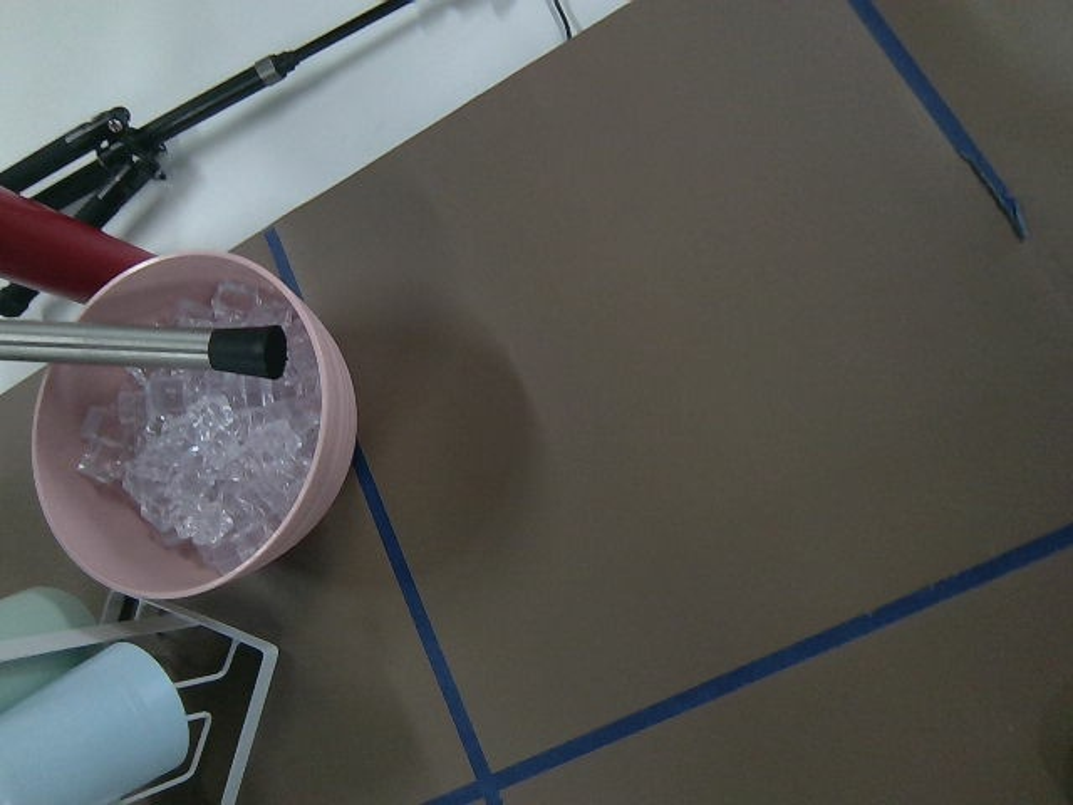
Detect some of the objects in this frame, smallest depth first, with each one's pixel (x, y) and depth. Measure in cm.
- light blue cup: [114, 723]; 38.4 cm
- light blue cup: [34, 611]; 43.3 cm
- pink bowl: [101, 530]; 46.0 cm
- red cylinder: [44, 249]; 49.2 cm
- white dish rack: [123, 618]; 51.7 cm
- black tripod: [128, 158]; 67.9 cm

